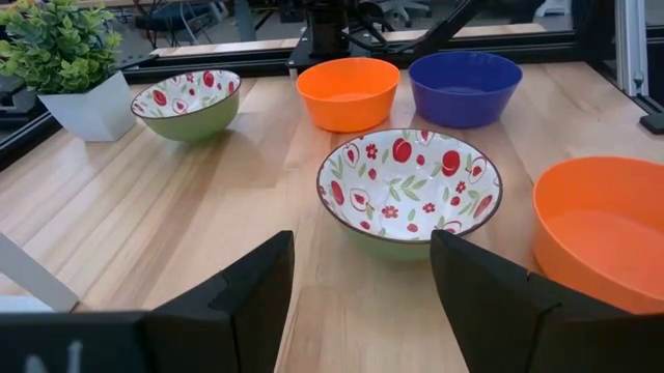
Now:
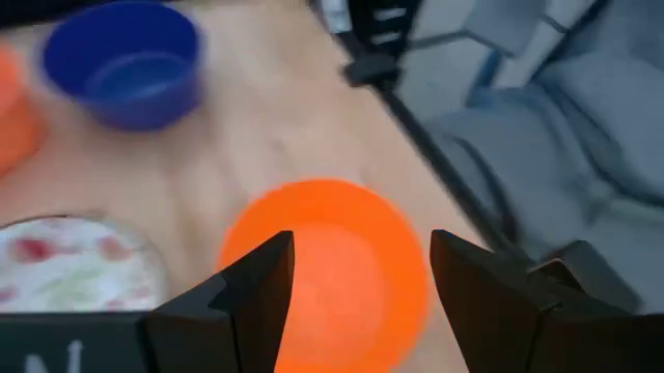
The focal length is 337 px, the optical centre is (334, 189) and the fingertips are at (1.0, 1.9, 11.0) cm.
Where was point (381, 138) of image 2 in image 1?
out of view
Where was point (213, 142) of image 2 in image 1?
[505, 145]
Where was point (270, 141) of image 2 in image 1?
[560, 152]
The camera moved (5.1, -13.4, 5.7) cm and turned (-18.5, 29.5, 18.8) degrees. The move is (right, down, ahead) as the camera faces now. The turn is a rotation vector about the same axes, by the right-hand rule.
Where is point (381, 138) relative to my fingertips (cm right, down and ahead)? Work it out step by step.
Match in image 1: out of view, so can't triangulate
Depth by eye ≈ 27.7 cm
Right of the camera = (x − centre x) × depth / focal length = (381 − 334) × 27.7 / 337 = 3.9 cm
Down from the camera = (y − centre y) × depth / focal length = (138 − 189) × 27.7 / 337 = -4.2 cm
Offset = (right, down, depth) − fingertips = (3.9, -4.2, 27.7) − (1.0, 1.9, 11.0) = (2.9, -6.1, 16.7) cm
If I closed now, would that point be between the fingertips? no
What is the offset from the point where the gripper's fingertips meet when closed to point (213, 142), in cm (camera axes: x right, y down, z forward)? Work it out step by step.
Match in image 1: (505, 145)
Lens distortion: small
Corrected for the turn = (505, 145) rotated by (18.5, -29.5, -18.8) degrees = (287, 9)
Parallax in y = 9 − 142 = -133 px
Pixels from centre = 9 − 189 = -180 px
Depth = (focal length × move down − pixels from centre × move ahead) / parallax = (337 × (-13.4) − (-180) × 5.7) / (-133) = (-4515.8 − (-1026)) / (-133) = -3489.8 / (-133) = 26.2 cm
Right of the camera = (x − centre x) × depth / focal length = (213 − 334) × 26.2 / 337 = -9.4 cm
Down from the camera = (y − centre y) × depth / focal length = (142 − 189) × 26.2 / 337 = -3.7 cm
Offset = (right, down, depth) − fingertips = (-9.4, -3.7, 26.2) − (1.0, 1.9, 11.0) = (-10.4, -5.6, 15.2) cm
If I closed now, would that point be between the fingertips? no
